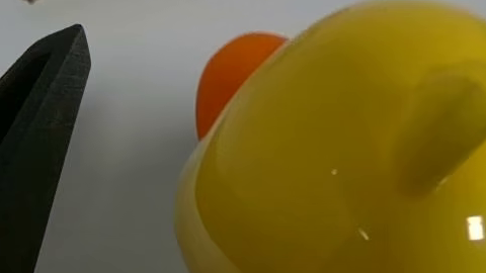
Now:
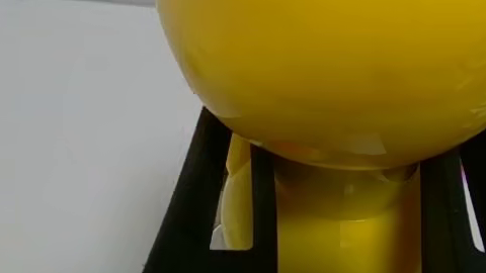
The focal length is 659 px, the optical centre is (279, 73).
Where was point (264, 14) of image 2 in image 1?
moved
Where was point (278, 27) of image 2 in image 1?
moved
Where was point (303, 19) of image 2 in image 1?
moved
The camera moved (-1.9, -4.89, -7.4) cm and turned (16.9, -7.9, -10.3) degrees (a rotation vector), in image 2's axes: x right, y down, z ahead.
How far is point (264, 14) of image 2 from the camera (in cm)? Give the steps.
Match in image 1: it moved, so can't triangulate
Depth ≈ 7.3 cm
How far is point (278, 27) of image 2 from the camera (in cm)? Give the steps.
Match in image 1: it moved, so can't triangulate
Depth ≈ 7.3 cm
